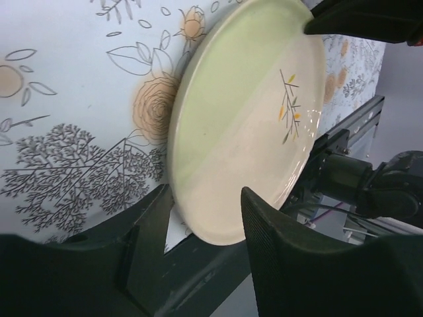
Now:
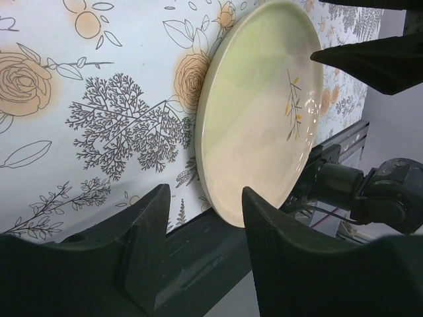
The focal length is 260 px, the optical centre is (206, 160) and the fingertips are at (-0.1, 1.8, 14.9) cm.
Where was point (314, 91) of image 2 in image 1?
[315, 83]
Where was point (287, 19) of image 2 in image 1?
[276, 12]
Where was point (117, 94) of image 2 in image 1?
[61, 147]
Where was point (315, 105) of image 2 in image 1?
[316, 97]
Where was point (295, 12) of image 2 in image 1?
[287, 2]
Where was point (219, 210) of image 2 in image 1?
[201, 234]
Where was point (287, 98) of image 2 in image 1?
[282, 101]
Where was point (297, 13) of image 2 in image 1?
[288, 3]
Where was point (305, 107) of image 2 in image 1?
[305, 103]
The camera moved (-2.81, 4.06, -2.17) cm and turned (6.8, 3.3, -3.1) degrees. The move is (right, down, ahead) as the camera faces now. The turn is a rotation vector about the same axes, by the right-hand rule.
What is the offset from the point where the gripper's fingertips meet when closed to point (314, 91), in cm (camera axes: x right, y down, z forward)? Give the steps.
Match in image 1: (315, 83)
Lens distortion: small
With the camera's turn undone = (315, 83) rotated by (-6.8, -3.3, 3.1) degrees = (298, 122)
Parallax in y = 122 - 91 = 31 px
Pixels from centre = 122 - 160 = -38 px
Depth = (focal length * move down - pixels from centre * move ahead) / parallax = (260 * 4.06 - (-38) * (-2.17)) / 31 = (1055.6 - 82.46) / 31 = 973.14 / 31 = 31.4 cm
Right of the camera: about 13.3 cm
Down from the camera: about -8.5 cm
Offset = (right, down, depth) - fingertips = (13.3, -8.5, 31.4) - (-0.1, 1.8, 14.9) = (13.4, -10.3, 16.5) cm
Between the fingers? no
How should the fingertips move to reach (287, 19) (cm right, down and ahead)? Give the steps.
Match in image 1: (276, 12)
Lens distortion: small
With the camera's turn undone = (276, 12) rotated by (-6.8, -3.3, 3.1) degrees = (263, 55)
Parallax in y = 55 - 19 = 36 px
Pixels from centre = 55 - 160 = -105 px
Depth = (focal length * move down - pixels from centre * move ahead) / parallax = (260 * 4.06 - (-105) * (-2.17)) / 36 = (1055.6 - 227.85) / 36 = 827.75 / 36 = 23.0 cm
Right of the camera: about 7.3 cm
Down from the camera: about -12.6 cm
Offset = (right, down, depth) - fingertips = (7.3, -12.6, 23.0) - (-0.1, 1.8, 14.9) = (7.4, -14.4, 8.1) cm
Between the fingers? no
